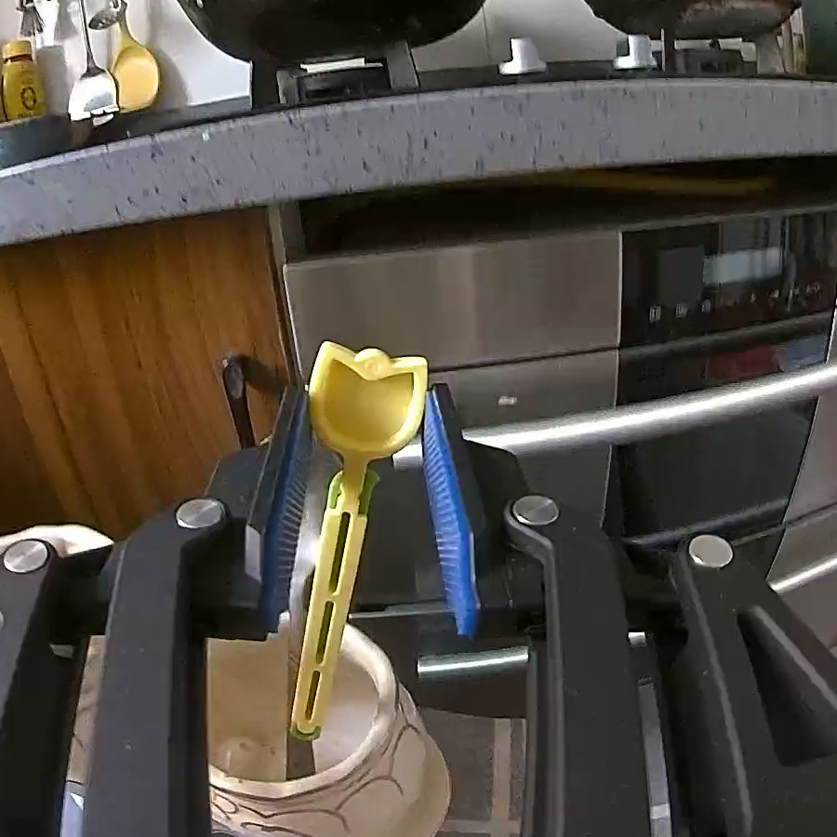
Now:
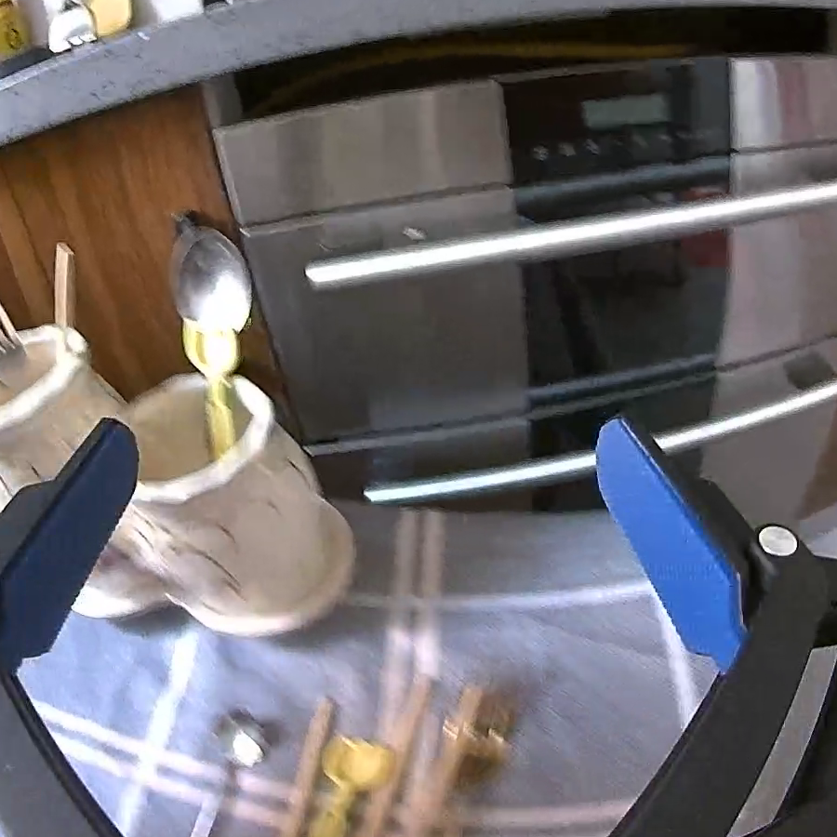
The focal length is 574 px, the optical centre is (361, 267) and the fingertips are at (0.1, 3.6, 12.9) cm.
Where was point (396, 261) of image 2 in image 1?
[490, 436]
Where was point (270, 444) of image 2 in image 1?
[394, 718]
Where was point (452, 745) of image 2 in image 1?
out of view
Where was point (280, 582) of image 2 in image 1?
[377, 835]
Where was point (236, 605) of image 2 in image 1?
out of view
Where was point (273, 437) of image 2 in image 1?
[397, 707]
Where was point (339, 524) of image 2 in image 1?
[437, 760]
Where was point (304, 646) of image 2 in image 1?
out of view
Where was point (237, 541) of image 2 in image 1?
[346, 819]
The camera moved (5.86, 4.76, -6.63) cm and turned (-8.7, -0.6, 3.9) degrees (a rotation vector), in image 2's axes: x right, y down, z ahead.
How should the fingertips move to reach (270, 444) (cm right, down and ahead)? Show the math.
In image 1: (394, 718)
Lens distortion: too large to triangulate
Depth by eye ≈ 23.0 cm
Right of the camera ≈ -3.8 cm
Down from the camera ≈ 7.4 cm
From the fingertips = (right, down, depth) - fingertips = (-3.8, 7.4, 23.0) - (0.1, 3.6, 12.9) = (-3.9, 3.8, 10.1) cm
Would closing now pinch that exact spot? no
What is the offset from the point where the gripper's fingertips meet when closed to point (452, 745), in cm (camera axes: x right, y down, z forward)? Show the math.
In image 1: out of view, so can't triangulate
Depth by eye ≈ 17.3 cm
Right of the camera ≈ 3.8 cm
Down from the camera ≈ 19.8 cm
From the fingertips = (right, down, depth) - fingertips = (3.8, 19.8, 17.3) - (0.1, 3.6, 12.9) = (3.7, 16.2, 4.4) cm
Would closing now pinch that exact spot? no
